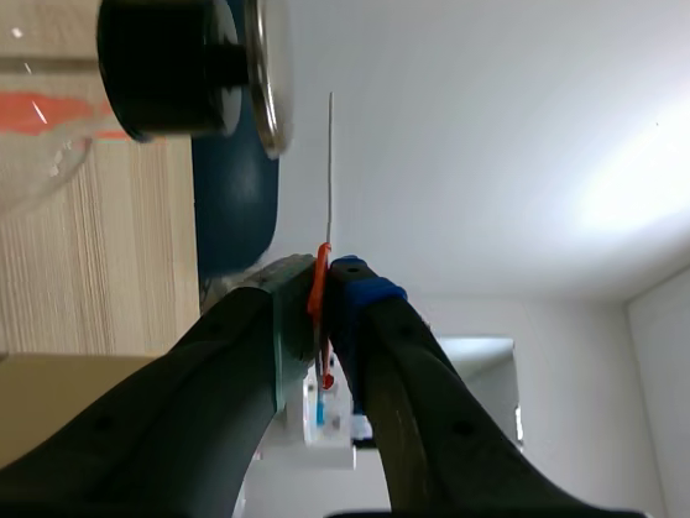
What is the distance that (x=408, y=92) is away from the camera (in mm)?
1284

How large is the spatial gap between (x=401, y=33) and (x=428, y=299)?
175.5cm

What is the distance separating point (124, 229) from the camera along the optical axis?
0.39 metres

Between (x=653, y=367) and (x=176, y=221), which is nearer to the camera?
(x=176, y=221)

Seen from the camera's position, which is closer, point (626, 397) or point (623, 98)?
point (623, 98)

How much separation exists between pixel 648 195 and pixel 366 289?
74.63 inches

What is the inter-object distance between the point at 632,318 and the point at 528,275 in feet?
2.43

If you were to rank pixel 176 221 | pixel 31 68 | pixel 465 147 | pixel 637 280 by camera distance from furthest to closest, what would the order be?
1. pixel 637 280
2. pixel 465 147
3. pixel 176 221
4. pixel 31 68

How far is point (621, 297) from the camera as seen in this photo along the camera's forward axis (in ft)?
8.29

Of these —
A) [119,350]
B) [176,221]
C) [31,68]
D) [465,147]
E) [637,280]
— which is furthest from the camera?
[637,280]

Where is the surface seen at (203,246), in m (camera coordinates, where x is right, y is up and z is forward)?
(-0.168, 0.015, 0.585)

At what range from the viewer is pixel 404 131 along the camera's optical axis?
142.6 centimetres

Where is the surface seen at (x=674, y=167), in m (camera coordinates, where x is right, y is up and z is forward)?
(1.066, 0.297, 1.496)

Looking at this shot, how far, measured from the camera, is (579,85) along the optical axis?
1.22m

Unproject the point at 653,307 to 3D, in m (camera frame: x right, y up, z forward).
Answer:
(1.584, -0.248, 2.385)

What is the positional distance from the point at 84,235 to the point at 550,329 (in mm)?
2636

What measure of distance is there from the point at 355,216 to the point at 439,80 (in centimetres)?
74.5

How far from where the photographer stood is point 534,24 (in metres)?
1.07

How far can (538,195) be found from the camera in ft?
5.55

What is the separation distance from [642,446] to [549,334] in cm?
70.7

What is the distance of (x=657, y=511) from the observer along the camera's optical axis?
7.378 feet

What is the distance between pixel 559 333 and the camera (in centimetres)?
258.0

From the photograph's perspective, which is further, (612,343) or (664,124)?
(612,343)
